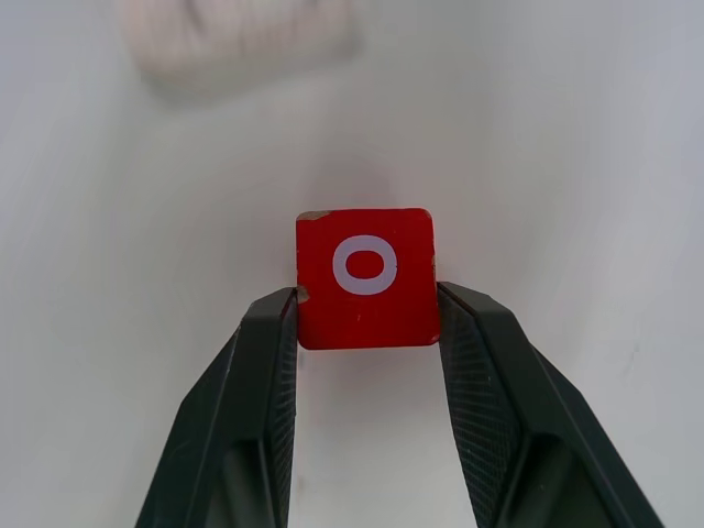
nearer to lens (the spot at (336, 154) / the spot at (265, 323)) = spot at (265, 323)
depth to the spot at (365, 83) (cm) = 12
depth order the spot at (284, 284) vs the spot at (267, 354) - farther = spot at (284, 284)
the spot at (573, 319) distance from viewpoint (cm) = 11
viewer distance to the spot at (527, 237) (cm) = 12
